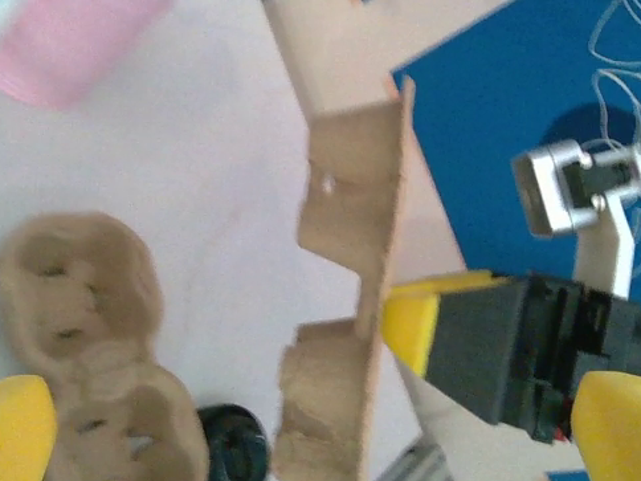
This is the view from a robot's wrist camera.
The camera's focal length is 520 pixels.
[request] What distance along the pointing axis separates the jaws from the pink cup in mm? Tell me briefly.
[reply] Something like 304 mm.
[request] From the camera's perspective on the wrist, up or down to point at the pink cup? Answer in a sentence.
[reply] It has to go up to point at the pink cup.
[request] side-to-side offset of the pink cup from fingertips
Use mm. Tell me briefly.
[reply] Something like 156 mm to the left.
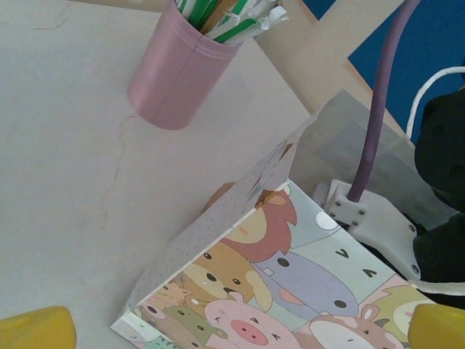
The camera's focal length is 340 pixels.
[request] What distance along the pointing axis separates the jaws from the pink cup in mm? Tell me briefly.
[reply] Something like 368 mm.
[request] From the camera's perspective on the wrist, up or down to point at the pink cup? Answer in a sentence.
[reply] It has to go up to point at the pink cup.
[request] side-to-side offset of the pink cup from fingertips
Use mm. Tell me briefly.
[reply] Something like 69 mm to the left.
